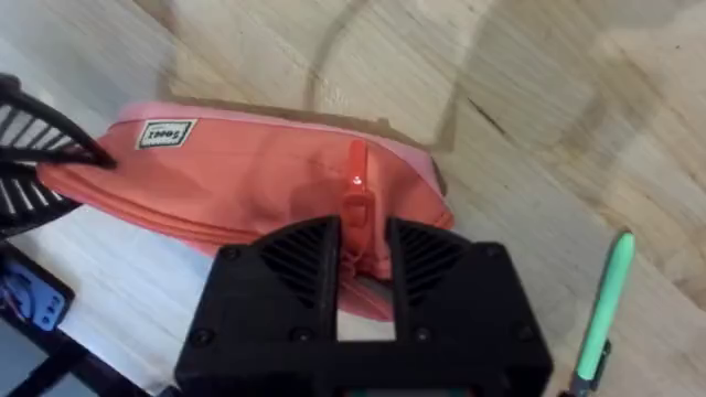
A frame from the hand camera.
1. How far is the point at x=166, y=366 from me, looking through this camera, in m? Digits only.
0.41
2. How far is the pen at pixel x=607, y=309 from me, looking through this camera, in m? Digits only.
0.25
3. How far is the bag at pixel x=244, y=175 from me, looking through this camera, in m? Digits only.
0.22
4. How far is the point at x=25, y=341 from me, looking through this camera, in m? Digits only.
1.87
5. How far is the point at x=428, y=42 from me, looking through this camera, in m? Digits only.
0.22
